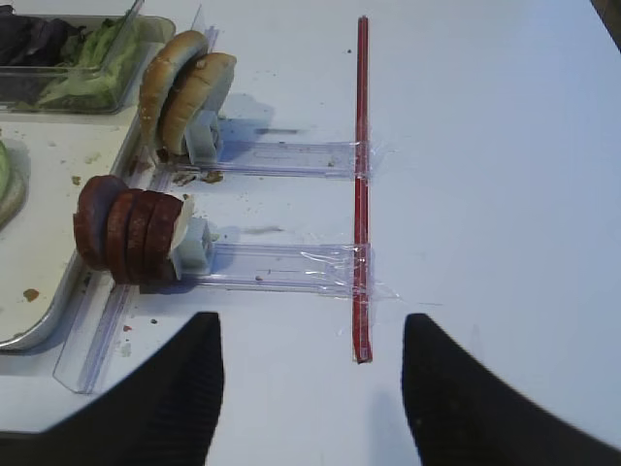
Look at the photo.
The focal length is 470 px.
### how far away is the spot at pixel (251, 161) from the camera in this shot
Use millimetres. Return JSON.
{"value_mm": 406}

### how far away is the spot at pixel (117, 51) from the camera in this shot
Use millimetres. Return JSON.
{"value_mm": 446}

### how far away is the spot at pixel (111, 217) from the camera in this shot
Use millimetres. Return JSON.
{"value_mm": 291}

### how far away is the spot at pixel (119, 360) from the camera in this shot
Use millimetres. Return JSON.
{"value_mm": 301}

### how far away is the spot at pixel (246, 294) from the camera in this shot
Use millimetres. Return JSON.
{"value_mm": 328}

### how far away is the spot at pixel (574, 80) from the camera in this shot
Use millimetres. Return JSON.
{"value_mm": 465}

